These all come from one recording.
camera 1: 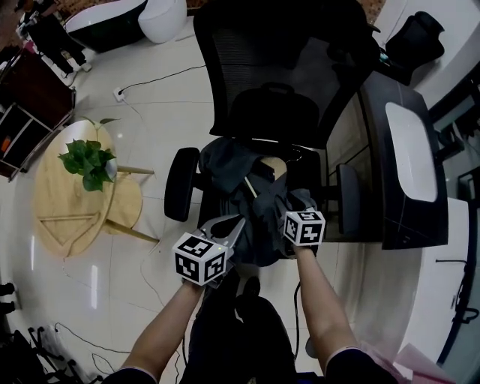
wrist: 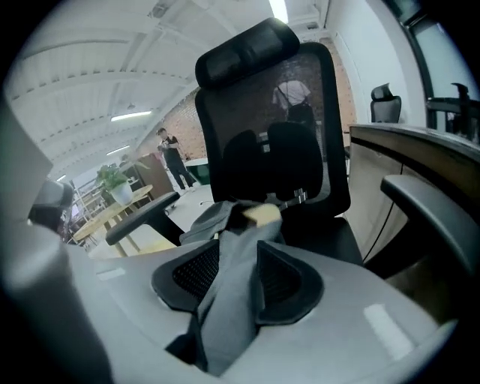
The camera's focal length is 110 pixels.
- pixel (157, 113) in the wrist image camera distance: 316 centimeters
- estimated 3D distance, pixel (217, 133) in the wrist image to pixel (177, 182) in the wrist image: 256 centimeters
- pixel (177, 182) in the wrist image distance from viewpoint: 254 centimeters
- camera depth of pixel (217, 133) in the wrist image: 40 centimeters
